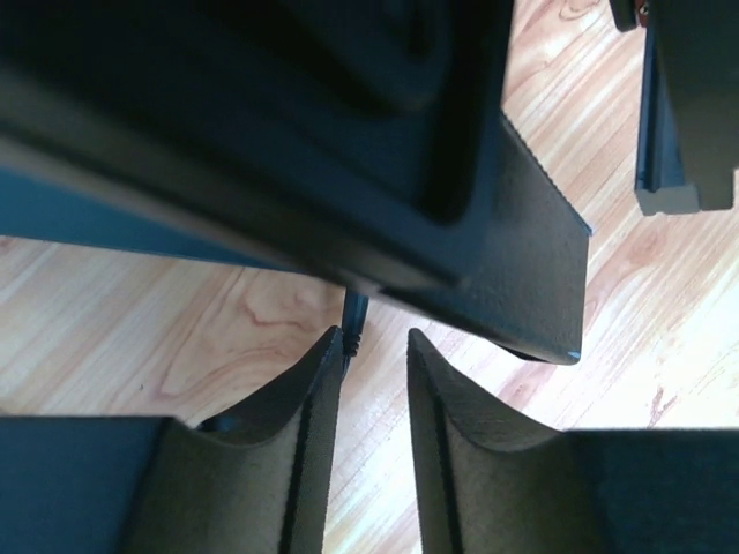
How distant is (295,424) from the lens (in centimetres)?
7.4

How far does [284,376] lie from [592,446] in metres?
0.078

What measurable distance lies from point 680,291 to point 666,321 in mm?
15

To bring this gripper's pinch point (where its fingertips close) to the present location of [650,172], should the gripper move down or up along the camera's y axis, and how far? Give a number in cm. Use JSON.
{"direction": "up", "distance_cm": 3.4}

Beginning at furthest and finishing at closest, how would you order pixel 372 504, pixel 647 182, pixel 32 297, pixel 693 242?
pixel 693 242
pixel 372 504
pixel 32 297
pixel 647 182

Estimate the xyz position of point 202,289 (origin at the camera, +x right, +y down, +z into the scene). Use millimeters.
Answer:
(-60, 3, 155)

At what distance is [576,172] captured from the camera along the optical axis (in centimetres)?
18.6

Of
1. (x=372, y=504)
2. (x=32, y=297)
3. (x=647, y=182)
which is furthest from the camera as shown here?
(x=372, y=504)

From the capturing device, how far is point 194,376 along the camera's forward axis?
0.157 meters

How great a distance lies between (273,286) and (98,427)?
12.8 centimetres

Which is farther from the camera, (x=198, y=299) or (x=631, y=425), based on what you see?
(x=631, y=425)

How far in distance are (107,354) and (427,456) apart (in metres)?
0.119

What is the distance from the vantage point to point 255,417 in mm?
78

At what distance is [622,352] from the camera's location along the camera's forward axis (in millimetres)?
199

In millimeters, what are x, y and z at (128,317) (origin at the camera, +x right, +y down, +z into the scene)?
(-83, 13, 150)

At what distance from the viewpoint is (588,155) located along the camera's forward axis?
186mm

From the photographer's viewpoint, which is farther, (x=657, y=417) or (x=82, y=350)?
(x=657, y=417)

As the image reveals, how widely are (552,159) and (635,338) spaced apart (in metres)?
0.089

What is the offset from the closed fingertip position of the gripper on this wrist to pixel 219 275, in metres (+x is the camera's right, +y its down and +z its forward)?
(-0.053, -0.022, 0.007)

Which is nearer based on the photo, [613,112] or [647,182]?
[647,182]

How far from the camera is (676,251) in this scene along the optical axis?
7.92 inches

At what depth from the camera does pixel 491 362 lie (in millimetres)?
184

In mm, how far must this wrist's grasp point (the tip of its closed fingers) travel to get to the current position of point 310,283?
34

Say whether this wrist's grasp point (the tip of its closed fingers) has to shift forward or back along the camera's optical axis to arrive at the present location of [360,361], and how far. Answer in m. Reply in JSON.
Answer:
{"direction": "forward", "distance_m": 0.022}

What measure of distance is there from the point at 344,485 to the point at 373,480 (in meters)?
0.011

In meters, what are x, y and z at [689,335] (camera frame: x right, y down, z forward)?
(0.146, 0.026, 0.208)

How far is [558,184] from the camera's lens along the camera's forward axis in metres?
0.184
